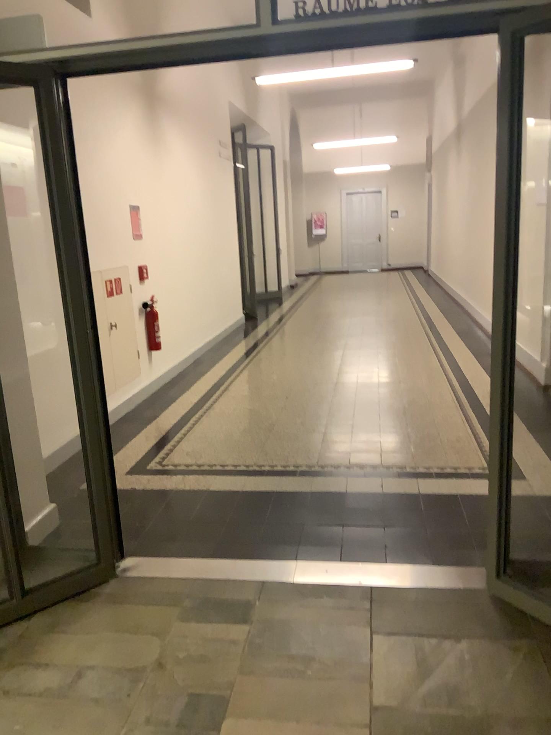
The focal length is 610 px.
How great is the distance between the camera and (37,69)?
232 cm

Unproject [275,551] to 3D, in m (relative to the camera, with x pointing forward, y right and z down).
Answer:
(2.90, 0.01, 0.91)

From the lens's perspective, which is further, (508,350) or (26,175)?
(26,175)

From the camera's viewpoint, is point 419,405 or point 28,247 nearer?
point 28,247

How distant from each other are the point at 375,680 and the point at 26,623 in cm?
138

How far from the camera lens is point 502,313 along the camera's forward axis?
214 cm

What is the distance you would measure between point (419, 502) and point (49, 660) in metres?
2.00

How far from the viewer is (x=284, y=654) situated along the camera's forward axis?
219 cm

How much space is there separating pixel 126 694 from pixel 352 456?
233 cm

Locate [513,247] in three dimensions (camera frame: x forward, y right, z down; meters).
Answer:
(2.12, 0.83, -0.39)

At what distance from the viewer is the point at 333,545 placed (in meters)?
2.93

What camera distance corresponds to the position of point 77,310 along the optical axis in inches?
96.5

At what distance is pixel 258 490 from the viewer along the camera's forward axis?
3629 mm

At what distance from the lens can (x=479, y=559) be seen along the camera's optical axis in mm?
2738

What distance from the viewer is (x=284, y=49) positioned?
209cm

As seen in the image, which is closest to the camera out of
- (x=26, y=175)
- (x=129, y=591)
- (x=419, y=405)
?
(x=129, y=591)

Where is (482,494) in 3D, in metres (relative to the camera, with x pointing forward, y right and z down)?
(3.44, 1.17, 0.76)

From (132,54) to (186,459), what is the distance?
8.58ft

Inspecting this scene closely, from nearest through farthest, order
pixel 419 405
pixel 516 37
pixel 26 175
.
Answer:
1. pixel 516 37
2. pixel 26 175
3. pixel 419 405

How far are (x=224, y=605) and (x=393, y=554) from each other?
2.72 feet

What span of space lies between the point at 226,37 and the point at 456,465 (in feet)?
9.14

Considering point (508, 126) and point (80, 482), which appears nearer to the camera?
point (508, 126)

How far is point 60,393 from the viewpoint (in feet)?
13.6
